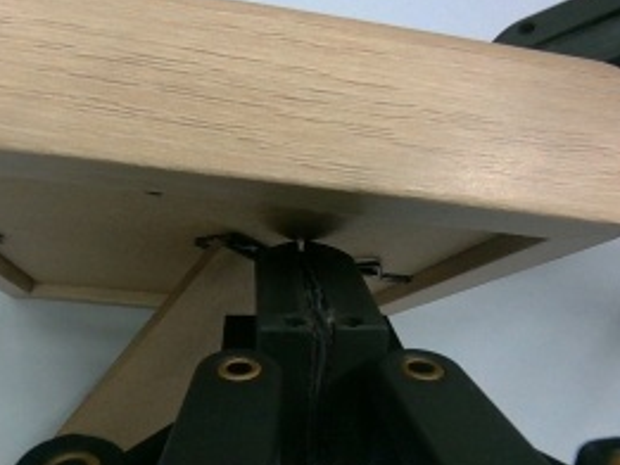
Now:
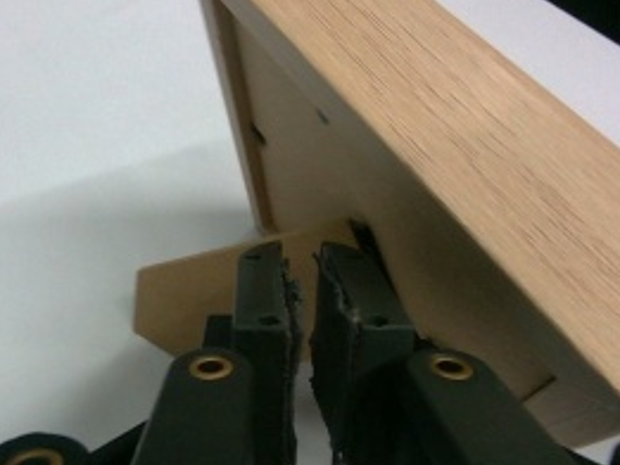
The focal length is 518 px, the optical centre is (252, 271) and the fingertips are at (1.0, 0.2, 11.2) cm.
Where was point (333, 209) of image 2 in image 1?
[176, 230]
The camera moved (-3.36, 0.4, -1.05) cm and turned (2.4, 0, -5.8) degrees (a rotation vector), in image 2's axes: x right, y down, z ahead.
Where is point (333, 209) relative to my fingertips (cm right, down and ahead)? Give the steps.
Match in image 1: (176, 230)
Lens distortion: small
Without the rotation = (176, 230) rotated by (-2.4, 0, 5.8) degrees = (180, 244)
Shift in x = 180 - 333 = -153 px
Pixels from centre = 180 - 252 = -72 px
Depth = (focal length * move right - pixels from centre * move ahead) / shift = (518 * (-3.36) - (-72) * (-1.05)) / (-153) = (-1740.48 - 75.6) / (-153) = -1816.08 / (-153) = 11.9 cm
Right of the camera = (x - centre x) * depth / focal length = (333 - 252) * 11.9 / 518 = 1.9 cm
Down from the camera = (y - centre y) * depth / focal length = (209 - 271) * 11.9 / 518 = -1.4 cm
From the fingertips = (right, down, depth) - fingertips = (1.9, -1.4, 11.9) - (1.0, 0.2, 11.2) = (0.9, -1.6, 0.7) cm
Between the fingers? maybe
